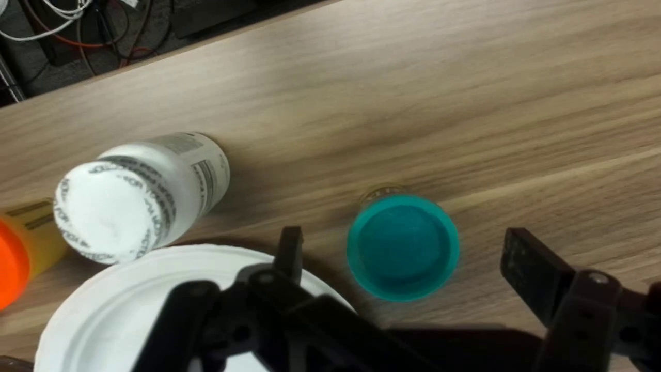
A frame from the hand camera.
Depth of the teal-capped bottle seen at column 402, row 248 from the viewer?
A. 17 centimeters B. 8 centimeters
Answer: A.
Check whether point column 138, row 193 lies at a greater depth than point column 584, row 113.
A. Yes B. No
Answer: B.
Give me the depth of point column 570, row 47.
A. 20 centimeters B. 11 centimeters
Answer: A.
Report the point-to-point distance between the teal-capped bottle seen at column 402, row 248 and point column 113, row 272.
A. 9 centimeters B. 16 centimeters
Answer: B.
Judging from the image, how far is point column 233, row 101 from point column 138, row 193?
A. 3 centimeters B. 9 centimeters C. 4 centimeters D. 6 centimeters
Answer: B.
Please estimate how far point column 570, row 47 lies from point column 253, row 203.
A. 19 centimeters B. 12 centimeters
Answer: A.
Does point column 69, row 350 sit beyond the 10 centimeters mark from the camera?
A. No B. Yes
Answer: B.
i need the depth for point column 233, row 101
A. 101 centimeters B. 21 centimeters C. 46 centimeters
Answer: B.
